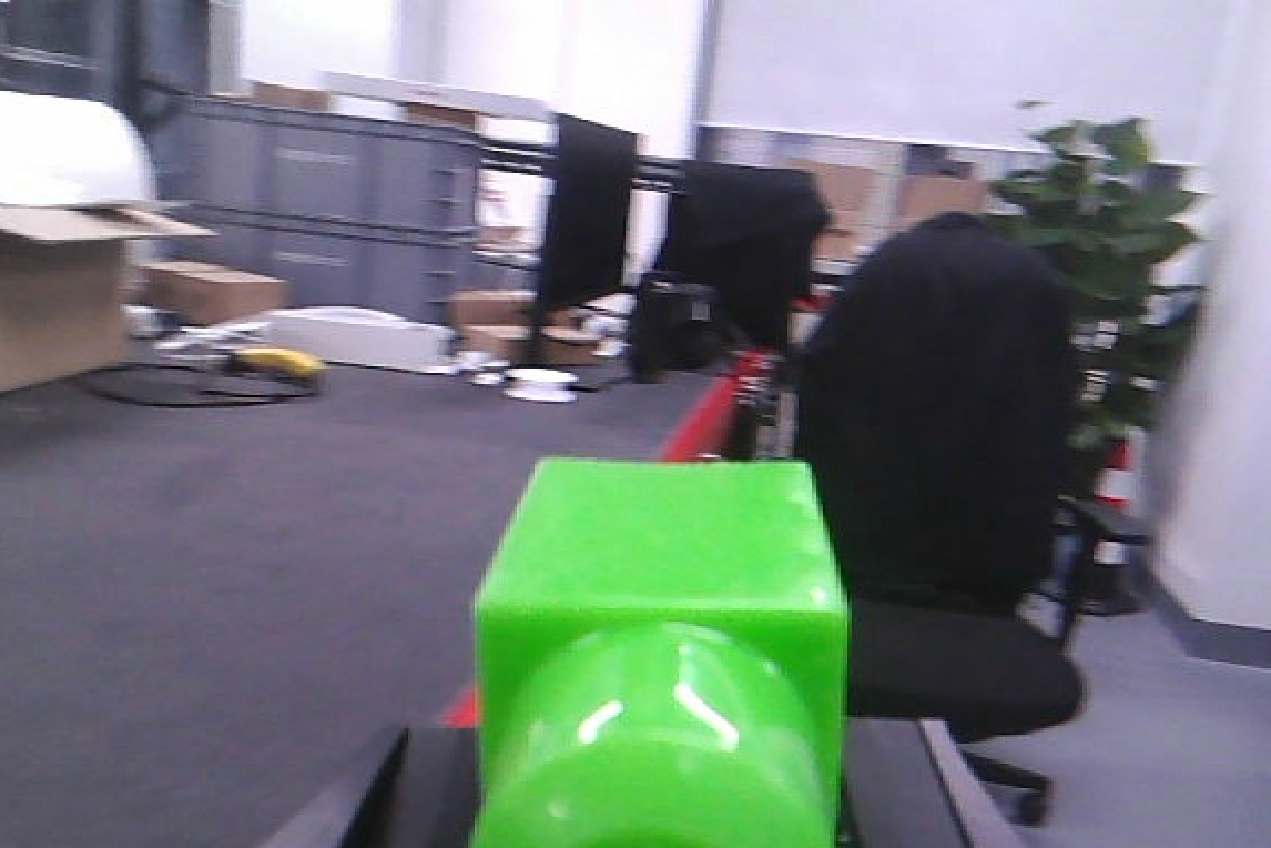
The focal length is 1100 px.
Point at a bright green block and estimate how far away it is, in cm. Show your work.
Location: (664, 667)
Endpoints: (481, 758), (842, 769)
Apparent size = sqrt((842 - 481)^2 + (769 - 758)^2) = 361 px
Physical size: about 3.0 cm
Depth = focal length * physical size / apparent size = 1100 * 3.0 / 361 = 9.1 cm
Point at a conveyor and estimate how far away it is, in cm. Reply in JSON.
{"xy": [200, 558], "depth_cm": 102.4}
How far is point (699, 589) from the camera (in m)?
0.096
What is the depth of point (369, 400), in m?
1.698
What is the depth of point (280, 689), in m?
0.818
